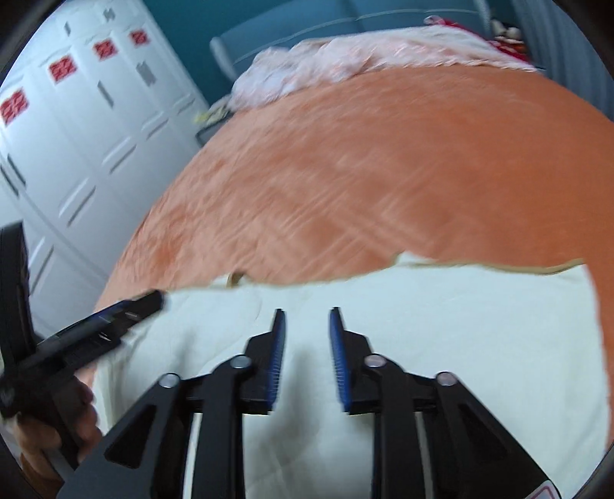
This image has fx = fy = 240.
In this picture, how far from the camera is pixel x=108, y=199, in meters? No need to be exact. approximately 0.91 m
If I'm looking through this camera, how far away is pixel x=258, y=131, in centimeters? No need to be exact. approximately 68 cm
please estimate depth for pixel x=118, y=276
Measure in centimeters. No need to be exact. approximately 46 cm
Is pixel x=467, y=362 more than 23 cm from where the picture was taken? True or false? false
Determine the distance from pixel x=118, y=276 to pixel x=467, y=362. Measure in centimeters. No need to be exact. approximately 67 cm
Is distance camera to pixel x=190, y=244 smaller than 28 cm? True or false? false
